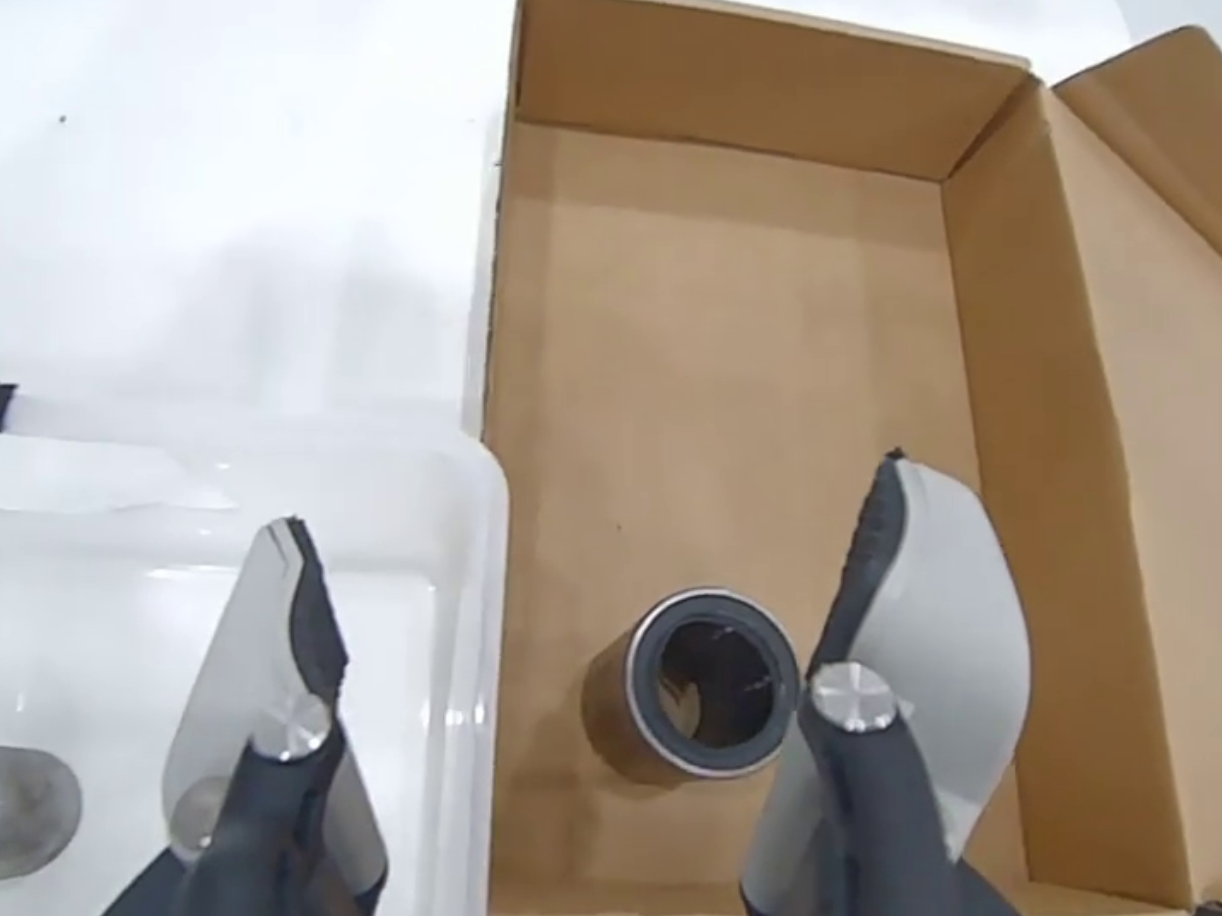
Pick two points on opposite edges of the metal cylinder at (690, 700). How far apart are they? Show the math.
Actual size ≈ 4.9 cm
Opposite edges: (677, 594), (701, 779)
Size in pixels = √((701 − 677)² + (779 − 594)²) = 187 px
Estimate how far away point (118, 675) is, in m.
0.27
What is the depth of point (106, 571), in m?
0.28
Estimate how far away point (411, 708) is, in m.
0.28
